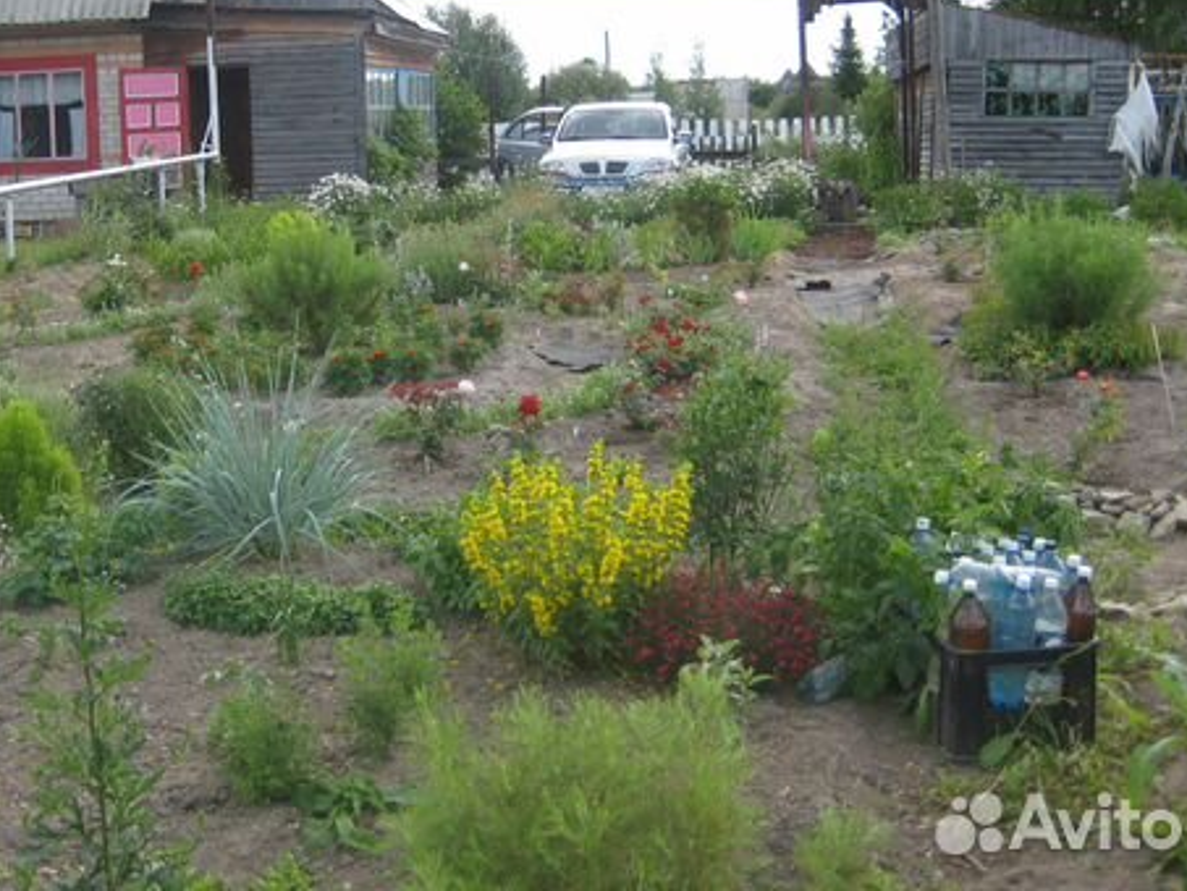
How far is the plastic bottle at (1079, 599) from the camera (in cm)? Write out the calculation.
Opposite edges: (1079, 565), (1083, 643)
Real size ≈ 19.0 cm
Size in the image = √((1083 − 1079)² + (643 − 565)²) = 78 px
Focal length ≈ 1720 px
Depth = focal length × real size ÷ size in the image = 1720 × 19.0 ÷ 78 = 419.0 cm
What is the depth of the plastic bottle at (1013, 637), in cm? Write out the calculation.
Opposite edges: (1015, 566), (1010, 712)
Real size ≈ 35.9 cm
Size in the image = √((1015 − 1010)² + (712 − 566)²) = 146 px
Depth = focal length × real size ÷ size in the image = 1720 × 35.9 ÷ 146 = 422.9 cm
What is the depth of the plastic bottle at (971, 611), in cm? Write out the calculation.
Opposite edges: (968, 579), (968, 652)
Real size ≈ 17.6 cm
Size in the image = 652 − 579 = 73 px
Depth = focal length × real size ÷ size in the image = 1720 × 17.6 ÷ 73 = 414.7 cm
